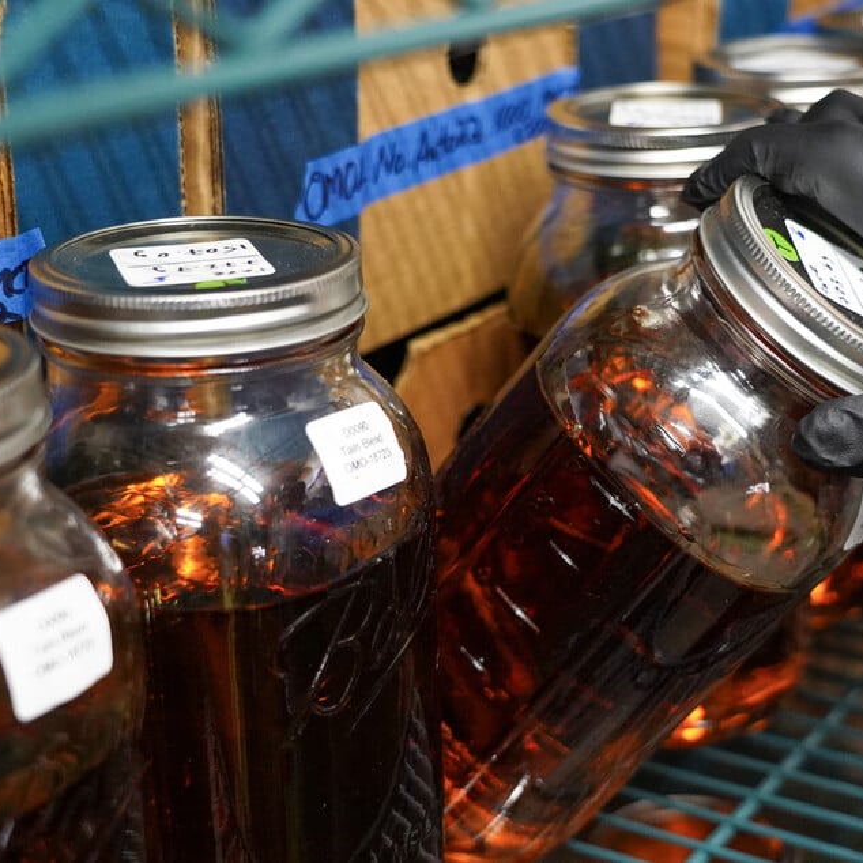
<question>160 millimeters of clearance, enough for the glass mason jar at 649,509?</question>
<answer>yes</answer>
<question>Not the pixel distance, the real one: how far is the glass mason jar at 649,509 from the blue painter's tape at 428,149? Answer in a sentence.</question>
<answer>My estimate is 211 millimeters.</answer>
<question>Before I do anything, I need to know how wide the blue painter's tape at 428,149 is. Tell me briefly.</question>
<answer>22 millimeters or so.</answer>
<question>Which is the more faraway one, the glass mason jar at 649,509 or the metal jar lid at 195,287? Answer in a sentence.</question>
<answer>My answer is the glass mason jar.</answer>
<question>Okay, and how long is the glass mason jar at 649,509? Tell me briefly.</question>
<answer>228 millimeters end to end.</answer>
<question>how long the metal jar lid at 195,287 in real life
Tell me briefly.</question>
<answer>Best guess, 87 millimeters.</answer>
